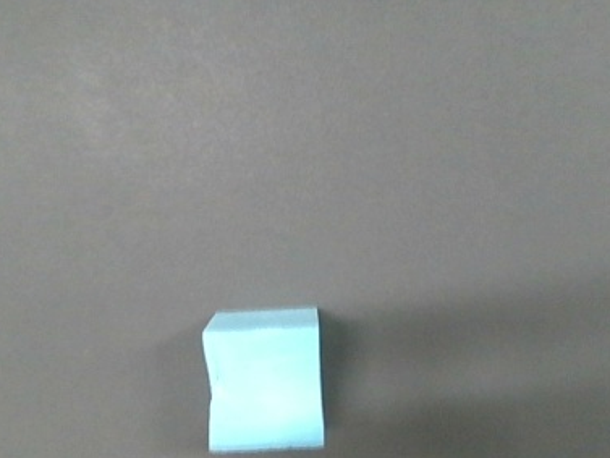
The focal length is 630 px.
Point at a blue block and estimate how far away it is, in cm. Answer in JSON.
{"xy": [259, 353], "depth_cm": 29.7}
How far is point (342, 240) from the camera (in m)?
0.35
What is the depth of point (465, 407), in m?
0.37
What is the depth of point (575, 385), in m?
0.36
